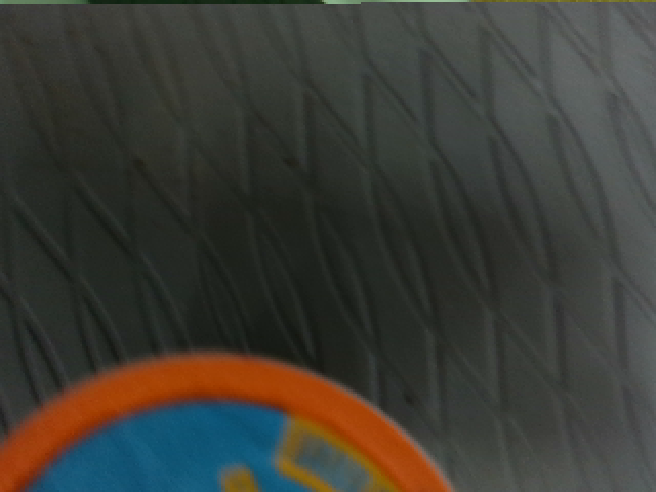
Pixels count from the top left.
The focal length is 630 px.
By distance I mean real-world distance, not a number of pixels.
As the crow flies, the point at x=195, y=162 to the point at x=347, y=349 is 1.5 inches.
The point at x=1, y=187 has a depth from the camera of 3.9 inches.
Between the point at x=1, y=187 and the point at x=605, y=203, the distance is 3.8 inches.
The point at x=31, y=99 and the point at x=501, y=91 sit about 2.9 inches from each other.
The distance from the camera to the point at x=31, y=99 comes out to 3.9 inches.
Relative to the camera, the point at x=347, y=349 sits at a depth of 4.0 inches.
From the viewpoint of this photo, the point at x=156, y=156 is 3.9 inches away.
